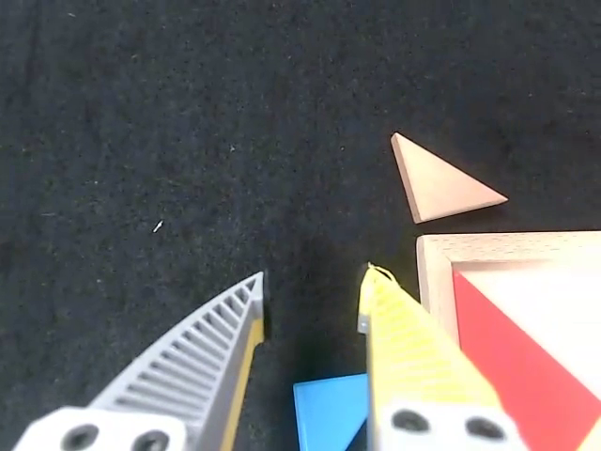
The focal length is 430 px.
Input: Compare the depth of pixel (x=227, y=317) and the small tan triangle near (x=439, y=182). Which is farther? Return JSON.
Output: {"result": "small tan triangle near (x=439, y=182)"}
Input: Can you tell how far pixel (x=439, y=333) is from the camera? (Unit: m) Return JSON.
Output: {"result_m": 0.102}
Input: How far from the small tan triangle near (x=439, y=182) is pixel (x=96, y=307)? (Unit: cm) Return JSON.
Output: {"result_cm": 12.9}
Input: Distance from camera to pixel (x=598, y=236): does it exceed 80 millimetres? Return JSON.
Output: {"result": true}
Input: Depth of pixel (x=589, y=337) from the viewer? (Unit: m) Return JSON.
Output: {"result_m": 0.155}
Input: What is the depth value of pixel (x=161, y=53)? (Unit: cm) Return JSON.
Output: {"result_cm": 16.9}
